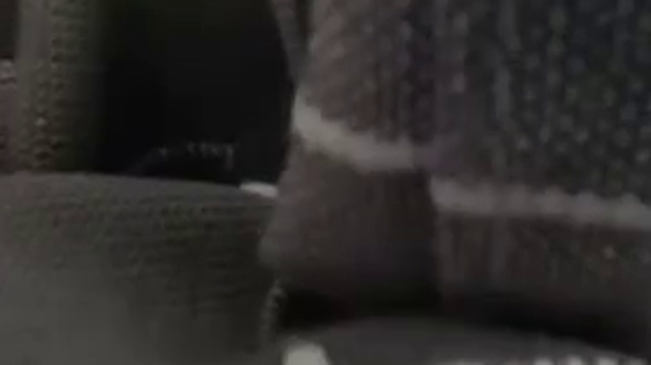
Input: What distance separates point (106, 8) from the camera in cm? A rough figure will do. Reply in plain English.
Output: About 9 cm from the camera.
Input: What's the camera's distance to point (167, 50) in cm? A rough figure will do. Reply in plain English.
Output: Close to 9 cm.
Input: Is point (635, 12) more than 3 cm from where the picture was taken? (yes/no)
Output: yes
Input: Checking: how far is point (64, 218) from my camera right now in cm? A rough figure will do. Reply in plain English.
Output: 8 cm from the camera.
